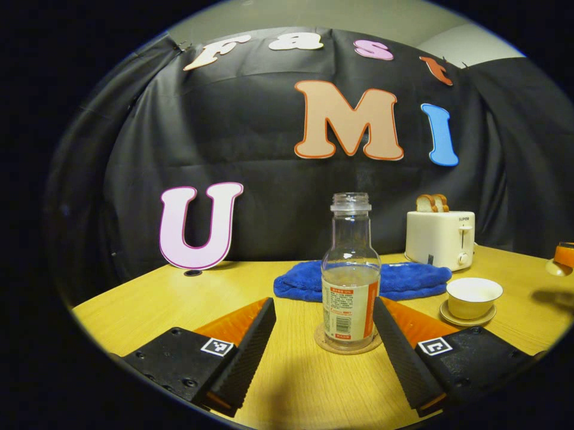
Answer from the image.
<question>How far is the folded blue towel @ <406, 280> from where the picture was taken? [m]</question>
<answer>That's 0.259m.</answer>
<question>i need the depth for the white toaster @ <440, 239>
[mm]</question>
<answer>Maybe 294mm.</answer>
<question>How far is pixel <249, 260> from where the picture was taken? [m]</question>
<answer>Somewhere near 0.565m.</answer>
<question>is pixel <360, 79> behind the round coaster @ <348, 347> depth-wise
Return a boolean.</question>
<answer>true</answer>
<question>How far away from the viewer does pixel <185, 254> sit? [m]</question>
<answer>0.489m or so.</answer>
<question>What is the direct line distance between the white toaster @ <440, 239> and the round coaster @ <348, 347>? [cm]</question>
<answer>31.0cm or so.</answer>
